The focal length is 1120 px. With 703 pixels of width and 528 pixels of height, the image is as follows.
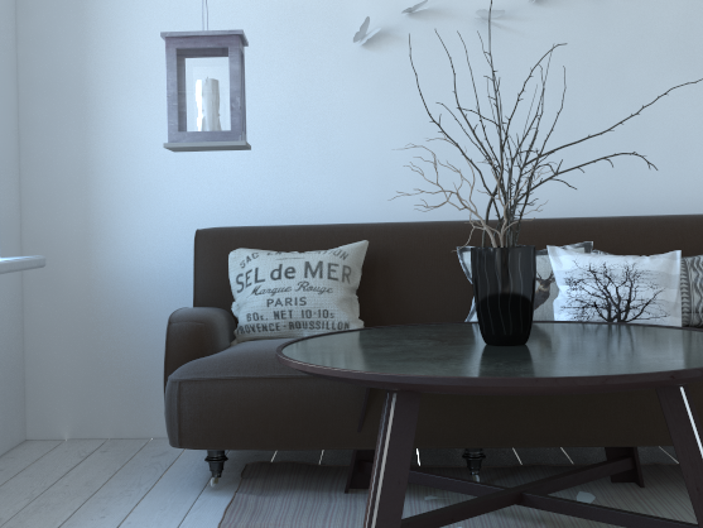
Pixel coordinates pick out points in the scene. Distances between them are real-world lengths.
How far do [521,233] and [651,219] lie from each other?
1.57 feet

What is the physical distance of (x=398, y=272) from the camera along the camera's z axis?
414 centimetres

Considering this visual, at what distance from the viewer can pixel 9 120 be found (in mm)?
4334

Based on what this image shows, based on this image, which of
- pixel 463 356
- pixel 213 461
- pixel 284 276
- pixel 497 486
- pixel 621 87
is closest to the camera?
pixel 463 356

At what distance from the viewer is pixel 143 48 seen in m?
4.41

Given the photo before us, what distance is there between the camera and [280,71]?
4398 mm

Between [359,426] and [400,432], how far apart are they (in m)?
0.72

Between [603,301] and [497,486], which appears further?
[603,301]

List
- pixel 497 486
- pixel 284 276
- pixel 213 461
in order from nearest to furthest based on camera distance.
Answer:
pixel 497 486 → pixel 213 461 → pixel 284 276

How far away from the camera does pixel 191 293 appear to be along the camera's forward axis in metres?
4.45

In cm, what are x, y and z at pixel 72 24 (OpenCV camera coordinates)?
(-112, -96, 442)

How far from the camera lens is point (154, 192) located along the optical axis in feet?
14.6

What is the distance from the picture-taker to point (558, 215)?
14.4ft

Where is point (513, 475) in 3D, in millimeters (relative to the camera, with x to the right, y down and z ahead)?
(526, 688, 3729)

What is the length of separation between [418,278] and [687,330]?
1.07 meters

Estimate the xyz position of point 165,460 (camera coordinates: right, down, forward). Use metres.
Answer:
(-0.67, 0.71, 4.06)

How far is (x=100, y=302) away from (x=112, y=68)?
94 cm

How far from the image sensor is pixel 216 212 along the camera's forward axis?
14.5 ft

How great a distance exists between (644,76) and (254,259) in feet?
5.49

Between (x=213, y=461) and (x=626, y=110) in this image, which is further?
(x=626, y=110)

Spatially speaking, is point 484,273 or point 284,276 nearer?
point 484,273

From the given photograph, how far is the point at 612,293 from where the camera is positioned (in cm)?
381

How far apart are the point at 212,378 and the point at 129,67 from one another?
60.3 inches
